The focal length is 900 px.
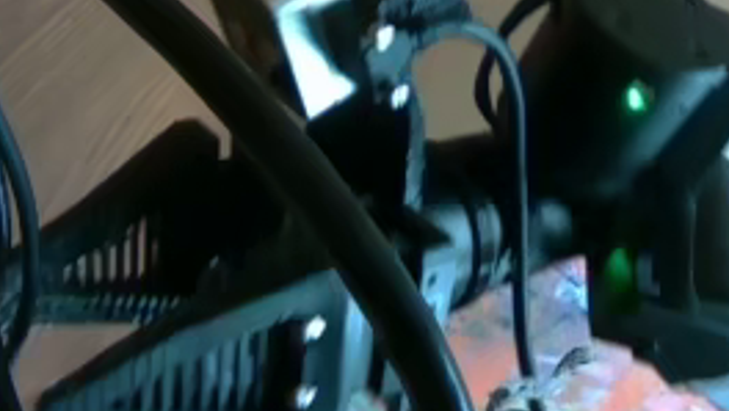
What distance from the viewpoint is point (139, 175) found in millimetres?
273

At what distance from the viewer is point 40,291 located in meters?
0.258

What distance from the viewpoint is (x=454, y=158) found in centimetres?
29.7

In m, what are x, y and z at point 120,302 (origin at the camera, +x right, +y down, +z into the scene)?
(-0.070, 0.027, 0.277)

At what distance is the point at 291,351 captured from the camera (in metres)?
0.242

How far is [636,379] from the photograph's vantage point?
1227 millimetres

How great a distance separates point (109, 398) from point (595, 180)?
163 millimetres

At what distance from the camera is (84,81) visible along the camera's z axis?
526mm

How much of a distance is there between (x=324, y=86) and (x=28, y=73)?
10.82 inches

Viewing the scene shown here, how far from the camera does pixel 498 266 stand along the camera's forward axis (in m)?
0.294

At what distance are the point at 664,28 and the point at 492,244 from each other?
0.088 metres

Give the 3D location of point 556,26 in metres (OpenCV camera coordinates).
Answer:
(0.061, -0.057, 0.276)

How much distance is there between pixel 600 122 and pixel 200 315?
135 mm

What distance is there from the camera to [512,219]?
0.298 metres

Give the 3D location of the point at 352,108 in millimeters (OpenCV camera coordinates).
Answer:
(-3, -27, 250)

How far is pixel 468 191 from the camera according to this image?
0.288m
